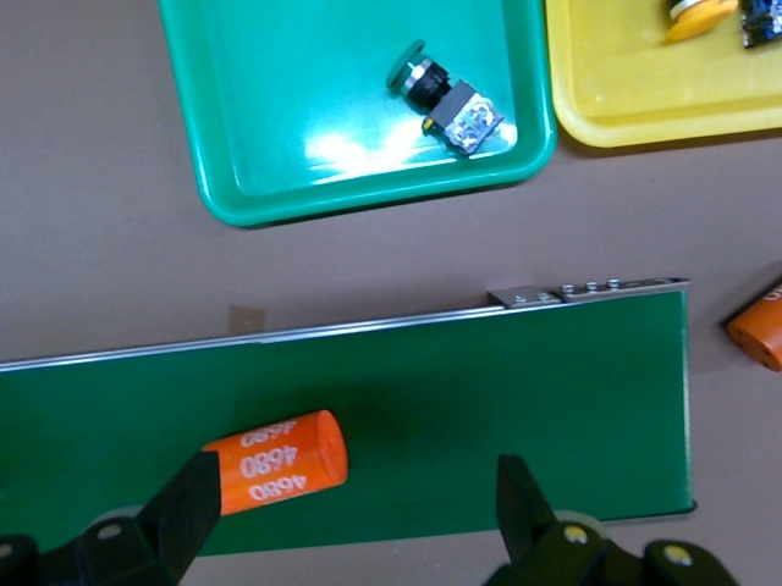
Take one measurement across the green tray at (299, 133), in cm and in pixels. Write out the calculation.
Real size ≈ 25.0 cm
Opposite edges: (184, 115), (547, 76)
Apparent size = √((547 - 184)² + (115 - 76)²) = 365 px
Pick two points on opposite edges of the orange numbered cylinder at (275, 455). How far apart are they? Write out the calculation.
Real size ≈ 4.5 cm
Opposite edges: (268, 425), (287, 498)
Apparent size = √((287 - 268)² + (498 - 425)²) = 75 px
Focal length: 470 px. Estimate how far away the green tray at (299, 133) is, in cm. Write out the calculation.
Depth = focal length × real size / apparent size = 470 × 25.0 / 365 = 32.2 cm
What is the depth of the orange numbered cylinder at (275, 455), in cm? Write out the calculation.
Depth = focal length × real size / apparent size = 470 × 4.5 / 75 = 28.2 cm
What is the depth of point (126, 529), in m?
0.107
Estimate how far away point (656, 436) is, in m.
0.306
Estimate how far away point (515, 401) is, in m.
0.303
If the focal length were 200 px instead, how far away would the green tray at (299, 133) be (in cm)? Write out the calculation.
Depth = focal length × real size / apparent size = 200 × 25.0 / 365 = 13.7 cm
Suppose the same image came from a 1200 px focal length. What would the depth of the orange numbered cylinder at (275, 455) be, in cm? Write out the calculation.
Depth = focal length × real size / apparent size = 1200 × 4.5 / 75 = 72.0 cm
